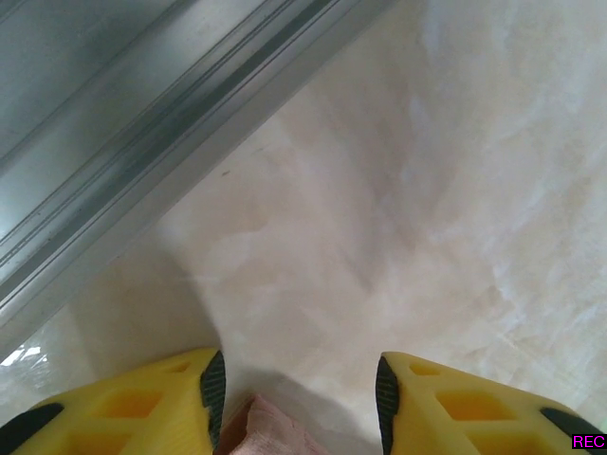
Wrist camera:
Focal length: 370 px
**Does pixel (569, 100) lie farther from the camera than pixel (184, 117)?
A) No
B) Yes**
B

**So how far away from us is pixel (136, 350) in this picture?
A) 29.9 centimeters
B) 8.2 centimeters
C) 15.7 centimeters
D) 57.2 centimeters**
B

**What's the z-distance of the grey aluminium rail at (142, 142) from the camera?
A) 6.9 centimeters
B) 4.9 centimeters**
A

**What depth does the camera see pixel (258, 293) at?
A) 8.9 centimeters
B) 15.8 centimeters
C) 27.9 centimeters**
A

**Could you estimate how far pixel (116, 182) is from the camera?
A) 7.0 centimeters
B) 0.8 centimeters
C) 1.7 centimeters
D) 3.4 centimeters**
A

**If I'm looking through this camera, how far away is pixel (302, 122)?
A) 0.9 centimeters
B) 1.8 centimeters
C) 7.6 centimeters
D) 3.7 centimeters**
C

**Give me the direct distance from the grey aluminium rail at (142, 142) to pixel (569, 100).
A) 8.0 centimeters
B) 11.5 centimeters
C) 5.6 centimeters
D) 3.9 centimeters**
B

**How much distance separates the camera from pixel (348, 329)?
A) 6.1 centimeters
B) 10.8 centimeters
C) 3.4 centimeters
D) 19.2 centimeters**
B

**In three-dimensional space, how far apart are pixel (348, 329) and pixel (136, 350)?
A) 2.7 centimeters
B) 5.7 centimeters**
B

